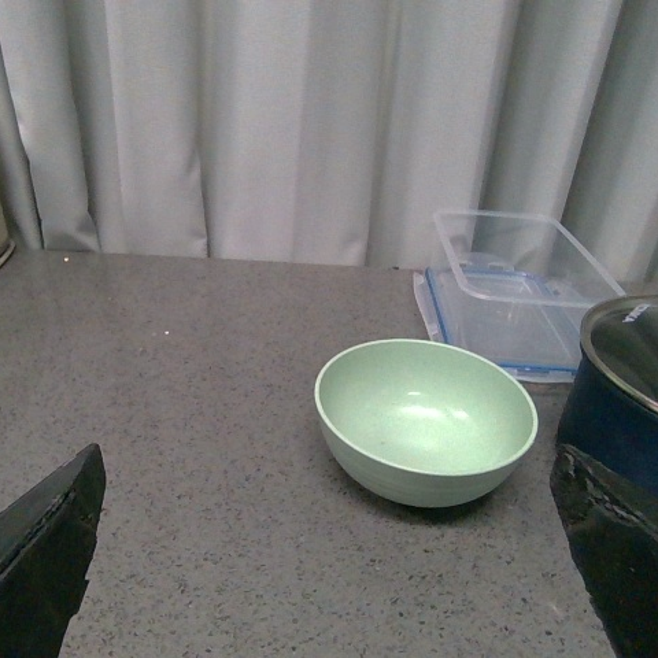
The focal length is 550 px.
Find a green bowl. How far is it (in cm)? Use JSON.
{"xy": [425, 421], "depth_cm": 39.7}
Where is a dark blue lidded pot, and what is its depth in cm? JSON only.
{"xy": [649, 398], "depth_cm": 28.9}
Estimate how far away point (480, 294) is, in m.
0.435
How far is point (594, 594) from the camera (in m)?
0.089
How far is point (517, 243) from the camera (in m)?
0.639
